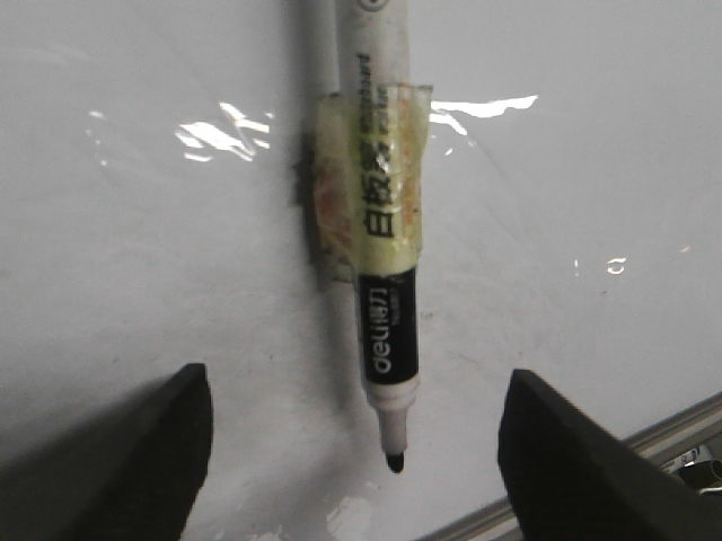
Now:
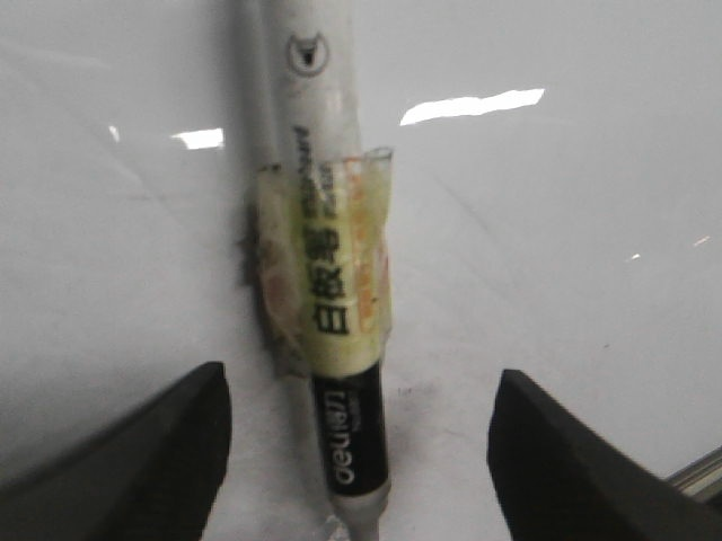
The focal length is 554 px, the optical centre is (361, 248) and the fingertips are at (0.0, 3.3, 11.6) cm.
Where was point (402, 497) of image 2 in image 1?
[420, 411]
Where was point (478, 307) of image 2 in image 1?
[493, 245]
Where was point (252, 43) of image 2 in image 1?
out of view
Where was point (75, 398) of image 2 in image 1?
[152, 290]
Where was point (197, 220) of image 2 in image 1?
[261, 142]
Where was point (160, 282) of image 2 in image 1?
[228, 194]
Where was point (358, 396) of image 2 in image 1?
[398, 293]
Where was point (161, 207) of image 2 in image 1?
[232, 129]
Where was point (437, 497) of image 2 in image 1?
[451, 417]
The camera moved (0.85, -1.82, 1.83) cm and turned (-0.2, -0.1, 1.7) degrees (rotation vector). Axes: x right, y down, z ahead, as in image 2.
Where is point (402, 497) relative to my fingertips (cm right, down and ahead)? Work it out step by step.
In image 1: (420, 411)
Lens distortion: small
Without the rotation = (420, 411) rotated by (0.2, 0.1, -1.7) degrees = (426, 407)
Shift in y = 407 - 497 = -90 px
Pixels from centre = 407 - 248 = 159 px
Depth = (focal length × move down - pixels from centre × move ahead) / shift = (554 × (-1.82) - 159 × 1.83) / (-90) = (-1008.28 - 290.97) / (-90) = -1299.25 / (-90) = 14.4 cm
Right of the camera = (x - centre x) × depth / focal length = (402 - 361) × 14.4 / 554 = 1.1 cm
Down from the camera = (y - centre y) × depth / focal length = (497 - 248) × 14.4 / 554 = 6.5 cm
Offset = (right, down, depth) - fingertips = (1.1, 6.5, 14.4) - (0.0, 3.3, 11.6) = (1.1, 3.2, 2.8) cm
Between the fingers? no
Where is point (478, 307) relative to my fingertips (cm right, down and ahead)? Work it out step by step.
In image 1: (493, 245)
Lens distortion: small
Without the rotation = (493, 245) rotated by (0.2, 0.1, -1.7) degrees = (494, 239)
Shift in y = 239 - 307 = -68 px
Pixels from centre = 239 - 248 = -9 px
Depth = (focal length × move down - pixels from centre × move ahead) / shift = (554 × (-1.82) - (-9) × 1.83) / (-68) = (-1008.28 - (-16.47)) / (-68) = -991.81 / (-68) = 14.6 cm
Right of the camera = (x - centre x) × depth / focal length = (478 - 361) × 14.6 / 554 = 3.1 cm
Down from the camera = (y - centre y) × depth / focal length = (307 - 248) × 14.6 / 554 = 1.6 cm
Offset = (right, down, depth) - fingertips = (3.1, 1.6, 14.6) - (0.0, 3.3, 11.6) = (3.1, -1.7, 3.0) cm
Between the fingers? no
